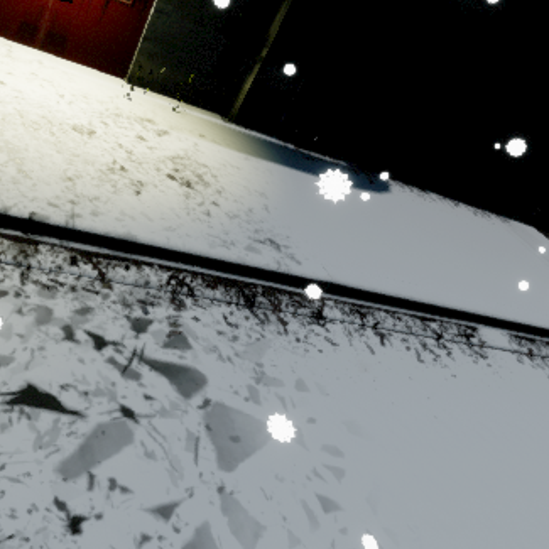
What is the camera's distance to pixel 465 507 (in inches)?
201

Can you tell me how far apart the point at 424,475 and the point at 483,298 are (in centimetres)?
420

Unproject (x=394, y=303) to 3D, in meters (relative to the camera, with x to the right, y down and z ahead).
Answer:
(1.52, 0.33, 7.31)

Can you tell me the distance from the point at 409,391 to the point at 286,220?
2.68 m

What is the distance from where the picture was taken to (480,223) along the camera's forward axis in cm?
1233

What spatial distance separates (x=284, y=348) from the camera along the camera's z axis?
5.58m

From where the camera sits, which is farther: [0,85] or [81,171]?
[0,85]

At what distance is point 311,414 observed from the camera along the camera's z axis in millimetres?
5026

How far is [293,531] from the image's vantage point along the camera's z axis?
157 inches

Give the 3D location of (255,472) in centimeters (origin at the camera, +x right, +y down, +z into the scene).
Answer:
(-16, 144, 421)

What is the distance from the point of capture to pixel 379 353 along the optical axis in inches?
253

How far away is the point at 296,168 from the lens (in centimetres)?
943

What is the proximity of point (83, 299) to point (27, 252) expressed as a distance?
66 centimetres

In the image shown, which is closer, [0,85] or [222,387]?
[222,387]

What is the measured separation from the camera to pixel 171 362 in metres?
4.63

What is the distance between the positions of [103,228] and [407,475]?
354cm

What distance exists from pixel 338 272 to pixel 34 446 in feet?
14.0

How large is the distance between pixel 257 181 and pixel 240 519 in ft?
17.1

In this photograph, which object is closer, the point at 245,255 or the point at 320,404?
the point at 320,404

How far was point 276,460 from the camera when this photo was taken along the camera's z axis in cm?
440

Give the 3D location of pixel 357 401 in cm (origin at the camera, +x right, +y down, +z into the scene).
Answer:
(77, 119, 550)

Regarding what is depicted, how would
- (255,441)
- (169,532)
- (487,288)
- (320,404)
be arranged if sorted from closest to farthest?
(169,532), (255,441), (320,404), (487,288)

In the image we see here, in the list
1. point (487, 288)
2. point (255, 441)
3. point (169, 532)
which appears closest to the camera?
point (169, 532)
